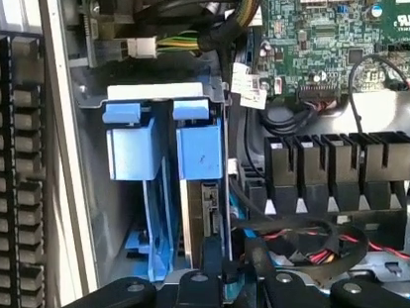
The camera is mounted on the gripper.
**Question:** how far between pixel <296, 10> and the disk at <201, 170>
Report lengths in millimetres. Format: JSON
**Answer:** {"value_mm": 175}

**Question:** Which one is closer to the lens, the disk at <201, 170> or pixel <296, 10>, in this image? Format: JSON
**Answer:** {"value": "disk at <201, 170>"}

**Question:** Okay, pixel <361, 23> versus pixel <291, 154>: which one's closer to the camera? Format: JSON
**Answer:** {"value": "pixel <291, 154>"}

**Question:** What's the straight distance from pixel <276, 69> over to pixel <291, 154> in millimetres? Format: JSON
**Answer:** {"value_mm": 86}

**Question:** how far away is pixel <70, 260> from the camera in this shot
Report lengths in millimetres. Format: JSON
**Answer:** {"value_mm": 395}

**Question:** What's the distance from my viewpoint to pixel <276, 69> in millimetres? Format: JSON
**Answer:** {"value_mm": 311}

